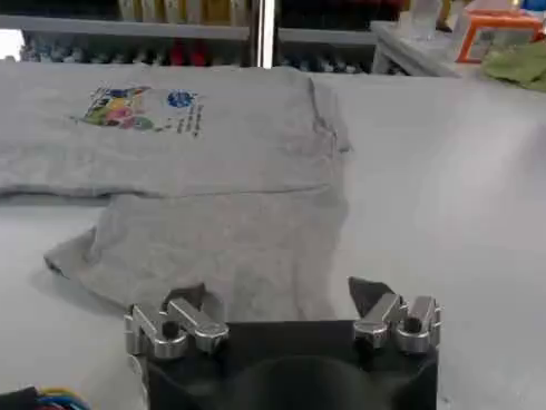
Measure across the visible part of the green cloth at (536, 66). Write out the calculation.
Actual span ≈ 9.0 cm
Edges: (531, 43), (543, 91)
Span in the image = √((543 − 531)² + (91 − 43)²) = 49 px
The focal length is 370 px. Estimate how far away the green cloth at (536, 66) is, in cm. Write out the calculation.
Distance = focal length × actual span ÷ span in the image = 370 × 9.0 ÷ 49 = 68.0 cm
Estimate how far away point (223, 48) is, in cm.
147.5
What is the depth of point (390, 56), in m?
1.07
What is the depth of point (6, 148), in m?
0.36
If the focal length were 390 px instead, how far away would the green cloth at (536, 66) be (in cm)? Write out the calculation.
Distance = focal length × actual span ÷ span in the image = 390 × 9.0 ÷ 49 = 71.6 cm
